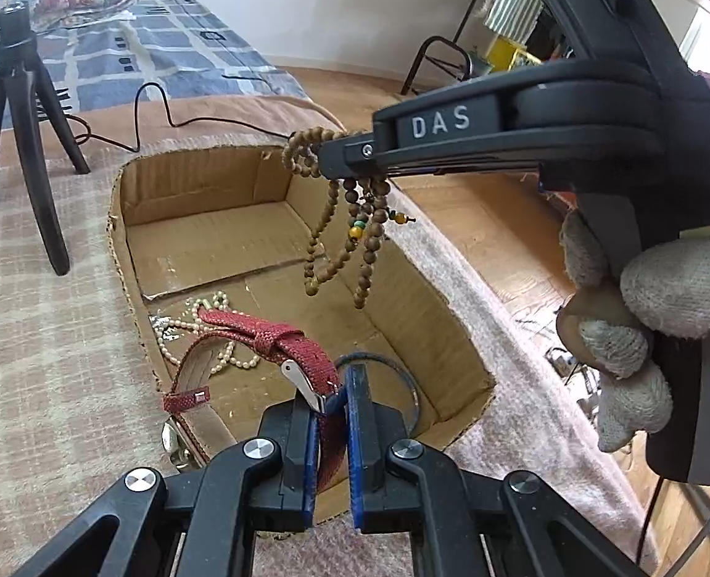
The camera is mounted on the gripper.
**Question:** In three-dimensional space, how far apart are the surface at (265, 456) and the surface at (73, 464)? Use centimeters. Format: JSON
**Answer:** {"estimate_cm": 17.1}

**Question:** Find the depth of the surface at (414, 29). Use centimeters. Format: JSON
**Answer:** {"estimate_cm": 171.6}

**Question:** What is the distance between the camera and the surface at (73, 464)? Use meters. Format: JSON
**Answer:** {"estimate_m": 0.153}

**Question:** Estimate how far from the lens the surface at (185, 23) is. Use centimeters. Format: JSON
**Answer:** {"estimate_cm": 76.1}

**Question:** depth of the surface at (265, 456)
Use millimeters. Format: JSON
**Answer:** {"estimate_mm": 76}

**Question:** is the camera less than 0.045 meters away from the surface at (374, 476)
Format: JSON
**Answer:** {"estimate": false}

